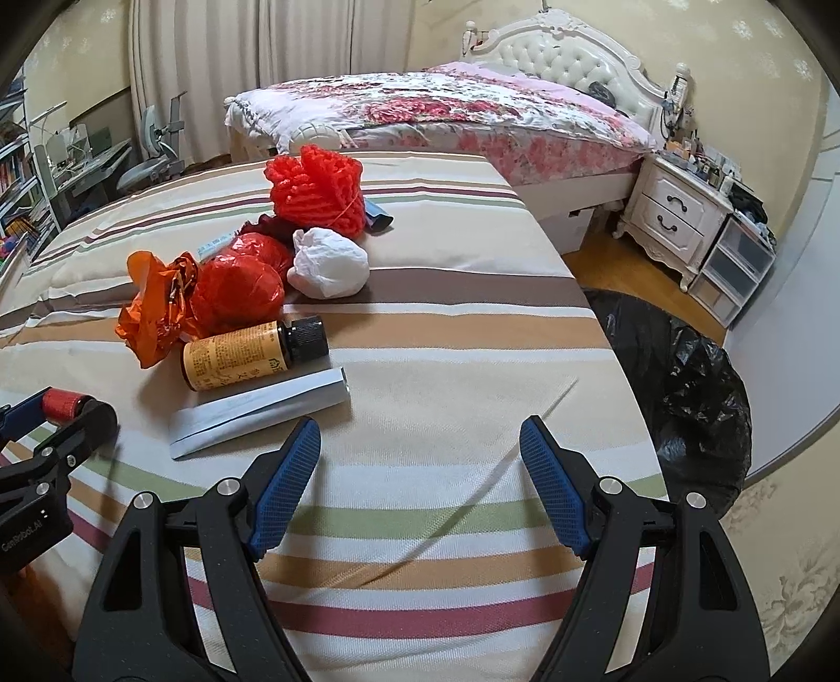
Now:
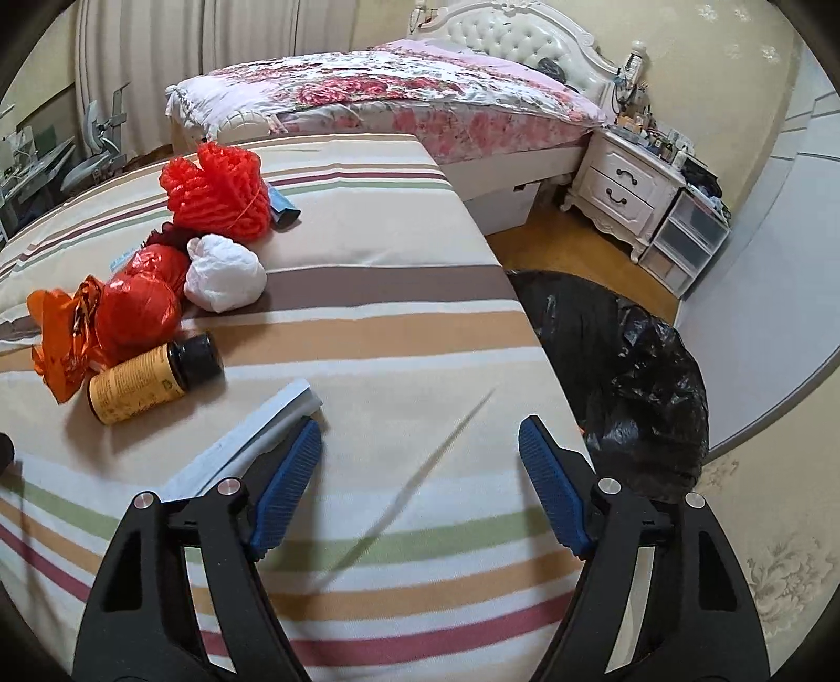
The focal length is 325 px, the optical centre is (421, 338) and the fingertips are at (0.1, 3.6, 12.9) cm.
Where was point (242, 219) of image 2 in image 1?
[341, 218]
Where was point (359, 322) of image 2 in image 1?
[456, 317]
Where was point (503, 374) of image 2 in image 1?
[582, 370]
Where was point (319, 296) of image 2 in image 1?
[418, 293]
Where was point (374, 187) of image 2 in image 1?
[456, 202]
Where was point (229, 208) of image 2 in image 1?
[331, 206]
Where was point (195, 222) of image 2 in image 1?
[299, 215]
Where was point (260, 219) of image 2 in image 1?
[357, 220]
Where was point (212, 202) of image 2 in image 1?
[317, 199]
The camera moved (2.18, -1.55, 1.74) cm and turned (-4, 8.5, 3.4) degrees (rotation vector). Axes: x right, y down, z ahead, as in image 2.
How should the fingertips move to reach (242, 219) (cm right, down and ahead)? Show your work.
Same point in image 1: (341, 218)
Lens distortion: too large to triangulate
Estimated depth ≈ 16.3 cm
Right of the camera ≈ -10.7 cm
Down from the camera ≈ -7.1 cm
From the fingertips = (right, down, depth) − fingertips = (-10.7, -7.1, 16.3) − (0.1, 3.6, 12.9) = (-10.8, -10.7, 3.4) cm
Would the fingertips close on that exact spot? no
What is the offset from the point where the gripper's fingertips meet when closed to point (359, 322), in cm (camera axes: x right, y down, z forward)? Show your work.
Same point in image 1: (456, 317)
Lens distortion: small
Without the rotation = (456, 317) rotated by (4, -8.5, -3.4) degrees = (406, 294)
Disparity in x = 406 − 359 = 47 px
Pixels from centre = 406 − 421 = -15 px
Depth = (focal length × move right − pixels from centre × move ahead) / disparity = (325 × 2.18 − (-15) × 1.74) / 47 = (708.5 − (-26.1)) / 47 = 734.6 / 47 = 15.6 cm
Right of the camera = (x − centre x) × depth / focal length = (359 − 421) × 15.6 / 325 = -3.0 cm
Down from the camera = (y − centre y) × depth / focal length = (322 − 338) × 15.6 / 325 = -0.8 cm
From the fingertips = (right, down, depth) − fingertips = (-3.0, -0.8, 15.6) − (0.1, 3.6, 12.9) = (-3.1, -4.4, 2.7) cm
Would the fingertips close on that exact spot? no
